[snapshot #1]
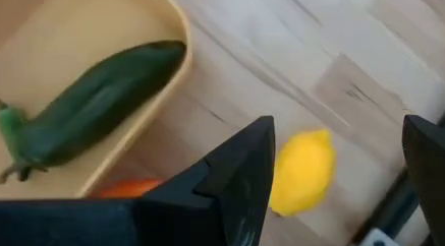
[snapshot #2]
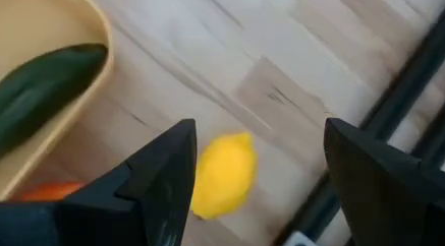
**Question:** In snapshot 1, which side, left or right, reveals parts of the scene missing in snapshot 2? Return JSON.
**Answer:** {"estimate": "left"}

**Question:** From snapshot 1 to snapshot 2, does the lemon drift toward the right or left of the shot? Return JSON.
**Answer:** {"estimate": "left"}

